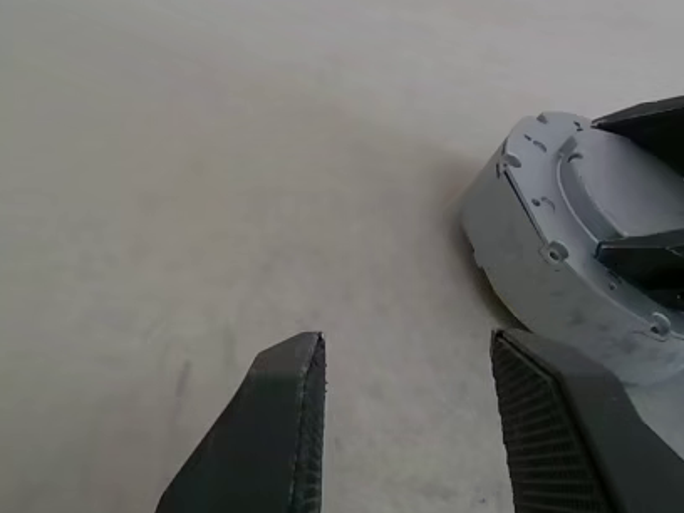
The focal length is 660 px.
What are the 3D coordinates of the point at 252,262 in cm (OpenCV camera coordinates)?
(-2.5, 0.2, 18.7)

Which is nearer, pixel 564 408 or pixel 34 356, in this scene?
pixel 564 408

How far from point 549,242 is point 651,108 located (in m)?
0.080

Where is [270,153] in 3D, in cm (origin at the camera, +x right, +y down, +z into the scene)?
(-2.4, -3.4, 22.3)

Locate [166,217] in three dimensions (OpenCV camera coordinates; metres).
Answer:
(-0.048, -0.011, 0.184)

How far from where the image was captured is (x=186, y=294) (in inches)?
6.70

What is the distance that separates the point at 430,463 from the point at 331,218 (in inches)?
3.36

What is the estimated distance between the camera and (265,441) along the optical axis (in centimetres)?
6.9

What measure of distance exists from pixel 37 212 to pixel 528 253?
136 mm

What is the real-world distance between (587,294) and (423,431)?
6.2 centimetres

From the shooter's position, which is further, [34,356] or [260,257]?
[260,257]

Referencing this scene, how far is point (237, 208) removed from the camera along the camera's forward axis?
19.8 centimetres

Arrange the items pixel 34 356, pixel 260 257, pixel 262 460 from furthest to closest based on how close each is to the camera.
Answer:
pixel 260 257
pixel 34 356
pixel 262 460

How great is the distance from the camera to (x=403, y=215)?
0.230 metres

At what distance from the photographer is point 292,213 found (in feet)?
0.680

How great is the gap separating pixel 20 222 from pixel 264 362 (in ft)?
0.353

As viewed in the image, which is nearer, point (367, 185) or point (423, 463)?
point (423, 463)

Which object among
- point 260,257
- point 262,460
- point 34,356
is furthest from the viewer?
point 260,257

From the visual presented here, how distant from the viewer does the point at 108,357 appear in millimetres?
149

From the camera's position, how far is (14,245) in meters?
0.160

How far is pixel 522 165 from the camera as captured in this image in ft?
0.690

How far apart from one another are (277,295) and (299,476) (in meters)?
0.117

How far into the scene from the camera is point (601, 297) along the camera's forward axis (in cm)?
18.5
